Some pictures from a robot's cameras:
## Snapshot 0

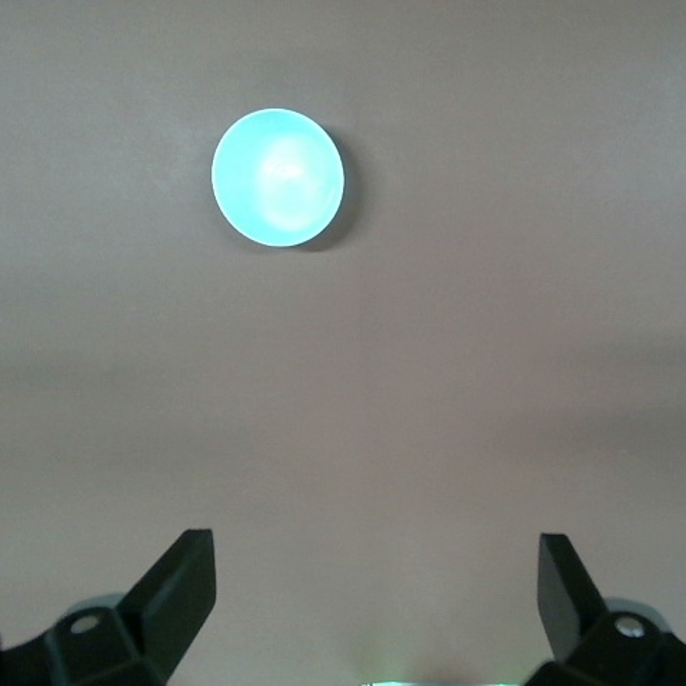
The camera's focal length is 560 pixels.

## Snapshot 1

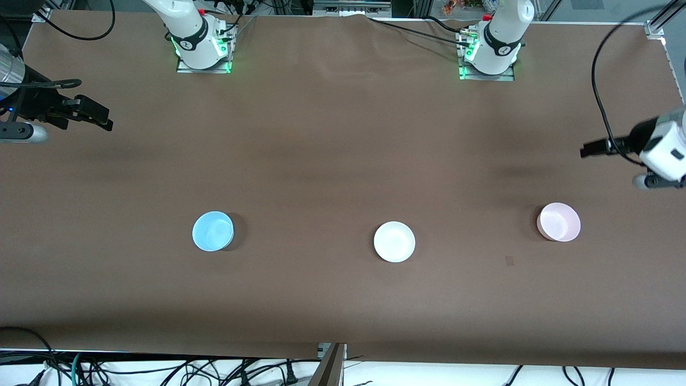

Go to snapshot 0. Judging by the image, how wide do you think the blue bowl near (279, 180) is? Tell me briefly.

The estimated width of the blue bowl near (279, 180) is 0.120 meters.

